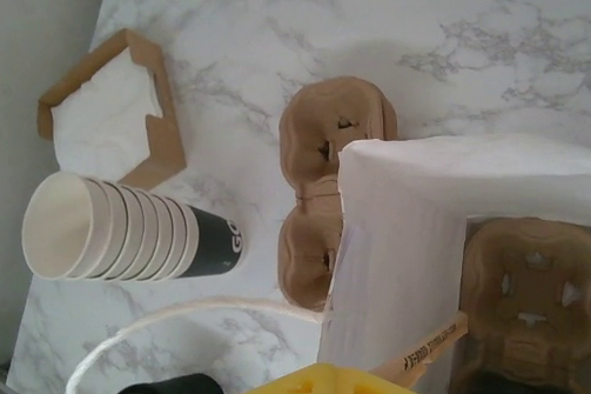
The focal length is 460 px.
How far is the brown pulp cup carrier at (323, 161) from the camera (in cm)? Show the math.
Actual size ≈ 18.6 cm
Edges: (278, 267), (360, 78)
Apparent size = √((360 − 278)² + (267 − 78)²) = 206 px
Distance = focal length × actual size / apparent size = 460 × 18.6 / 206 = 41.5 cm
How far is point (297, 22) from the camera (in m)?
0.56
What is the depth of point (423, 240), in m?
0.29
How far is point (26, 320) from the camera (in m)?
0.72
